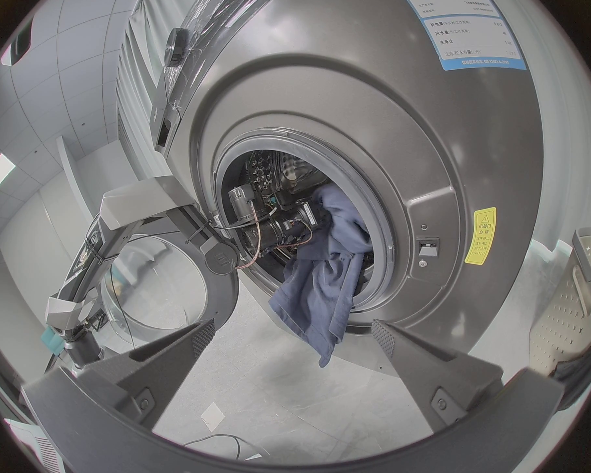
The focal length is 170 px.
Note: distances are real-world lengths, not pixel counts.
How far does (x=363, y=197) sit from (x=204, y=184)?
31.0 centimetres

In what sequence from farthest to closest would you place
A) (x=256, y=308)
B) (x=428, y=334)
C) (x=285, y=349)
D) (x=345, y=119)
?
1. (x=256, y=308)
2. (x=285, y=349)
3. (x=428, y=334)
4. (x=345, y=119)

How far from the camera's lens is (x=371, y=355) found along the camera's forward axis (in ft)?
1.078

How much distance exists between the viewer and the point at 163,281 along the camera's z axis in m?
0.347

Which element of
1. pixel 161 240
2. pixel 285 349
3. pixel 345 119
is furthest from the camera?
pixel 285 349

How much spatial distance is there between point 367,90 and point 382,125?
0.091 feet

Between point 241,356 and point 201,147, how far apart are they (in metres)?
0.745

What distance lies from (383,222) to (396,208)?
1.7cm

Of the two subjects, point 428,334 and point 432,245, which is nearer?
point 432,245

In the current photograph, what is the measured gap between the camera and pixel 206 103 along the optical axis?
0.170 m

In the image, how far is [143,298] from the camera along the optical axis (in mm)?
339

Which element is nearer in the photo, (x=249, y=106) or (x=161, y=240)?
(x=249, y=106)

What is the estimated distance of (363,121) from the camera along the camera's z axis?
0.358 ft

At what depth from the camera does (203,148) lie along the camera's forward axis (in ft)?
0.798

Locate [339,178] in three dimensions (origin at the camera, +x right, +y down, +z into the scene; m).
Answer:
(0.040, -0.052, 0.146)

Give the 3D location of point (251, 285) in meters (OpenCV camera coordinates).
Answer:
(-0.127, 0.144, 0.476)

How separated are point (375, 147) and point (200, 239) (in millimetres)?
244

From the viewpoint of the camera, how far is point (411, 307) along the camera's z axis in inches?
7.38

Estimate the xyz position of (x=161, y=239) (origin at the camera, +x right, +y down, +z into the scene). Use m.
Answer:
(-0.302, 0.008, 0.319)

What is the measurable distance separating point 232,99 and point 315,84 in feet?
0.348

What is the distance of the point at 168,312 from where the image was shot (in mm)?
374

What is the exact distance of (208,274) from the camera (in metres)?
0.379

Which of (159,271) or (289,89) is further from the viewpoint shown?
(159,271)
